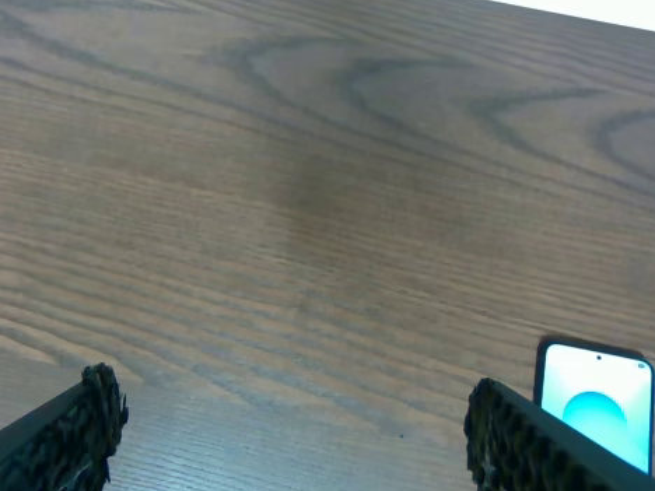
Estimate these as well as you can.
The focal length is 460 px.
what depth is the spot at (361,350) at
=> around 31.3cm
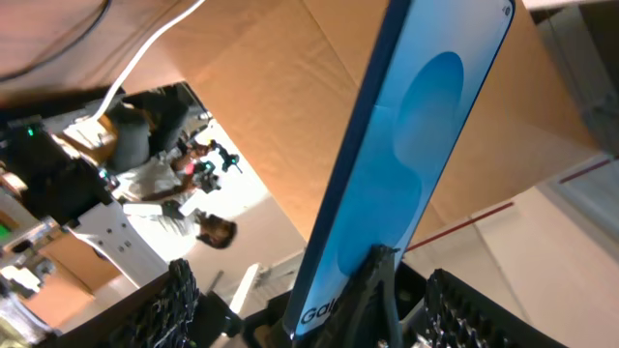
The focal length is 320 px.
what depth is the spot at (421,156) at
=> around 14.4cm
